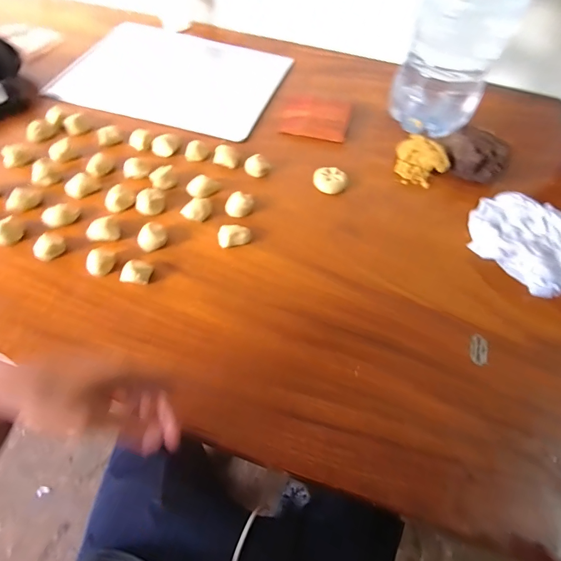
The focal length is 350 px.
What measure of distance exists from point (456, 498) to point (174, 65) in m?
1.059

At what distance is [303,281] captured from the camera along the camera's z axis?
0.525 meters

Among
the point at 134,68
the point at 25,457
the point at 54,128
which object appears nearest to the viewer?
the point at 54,128

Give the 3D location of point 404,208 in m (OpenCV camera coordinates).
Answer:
(0.214, -0.124, 0.610)

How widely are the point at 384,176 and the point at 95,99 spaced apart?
27.81 inches

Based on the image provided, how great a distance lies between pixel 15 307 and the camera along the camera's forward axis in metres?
0.473

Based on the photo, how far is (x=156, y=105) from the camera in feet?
2.987

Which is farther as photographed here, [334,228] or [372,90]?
[372,90]

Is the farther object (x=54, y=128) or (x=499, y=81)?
(x=499, y=81)

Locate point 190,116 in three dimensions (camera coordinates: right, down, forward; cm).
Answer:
(-23.9, -43.4, 93.2)

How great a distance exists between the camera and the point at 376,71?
85.1 centimetres

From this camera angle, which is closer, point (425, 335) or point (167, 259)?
point (425, 335)

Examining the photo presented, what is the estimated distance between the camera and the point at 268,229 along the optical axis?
57.5 centimetres

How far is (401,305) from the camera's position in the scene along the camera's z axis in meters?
0.513

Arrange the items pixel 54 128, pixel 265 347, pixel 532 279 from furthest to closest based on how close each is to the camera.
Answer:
1. pixel 54 128
2. pixel 532 279
3. pixel 265 347

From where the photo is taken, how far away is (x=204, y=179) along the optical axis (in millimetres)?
593

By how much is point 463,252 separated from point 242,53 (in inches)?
29.97

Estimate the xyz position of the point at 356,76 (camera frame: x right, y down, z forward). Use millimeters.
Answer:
(179, -483, 834)

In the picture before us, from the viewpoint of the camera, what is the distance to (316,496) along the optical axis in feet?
1.738

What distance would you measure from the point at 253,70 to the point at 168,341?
78.7 centimetres

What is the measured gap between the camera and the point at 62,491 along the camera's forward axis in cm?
102.6

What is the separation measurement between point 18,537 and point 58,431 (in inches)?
10.55

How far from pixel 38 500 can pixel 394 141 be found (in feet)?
4.316
